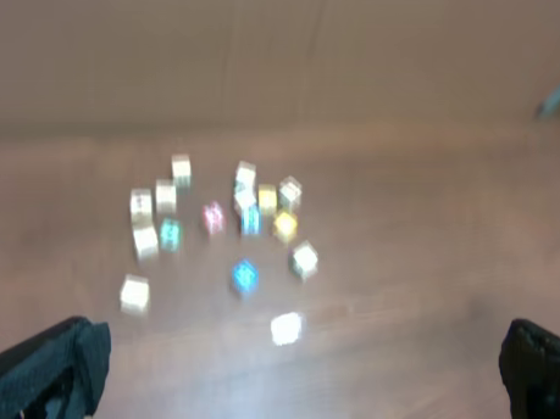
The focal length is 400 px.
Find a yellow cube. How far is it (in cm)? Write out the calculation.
Pixel: (286, 223)
Opposite edges: (285, 211), (285, 241)
Span in the image = 241 − 211 = 30 px
True span ≈ 5.1 cm
Depth = focal length × true span / span in the image = 400 × 5.1 / 30 = 68.0 cm
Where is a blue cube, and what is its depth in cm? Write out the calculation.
Pixel: (245, 273)
Opposite edges: (234, 267), (256, 289)
Span in the image = √((256 − 234)² + (289 − 267)²) = 31 px
True span ≈ 4.5 cm
Depth = focal length × true span / span in the image = 400 × 4.5 / 31 = 58.1 cm
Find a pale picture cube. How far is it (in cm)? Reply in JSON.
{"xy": [305, 255], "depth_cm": 61.9}
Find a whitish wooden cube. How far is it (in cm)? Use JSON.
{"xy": [289, 186], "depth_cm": 68.7}
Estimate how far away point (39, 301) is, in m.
0.526
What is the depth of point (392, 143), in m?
0.852
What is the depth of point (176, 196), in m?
0.628
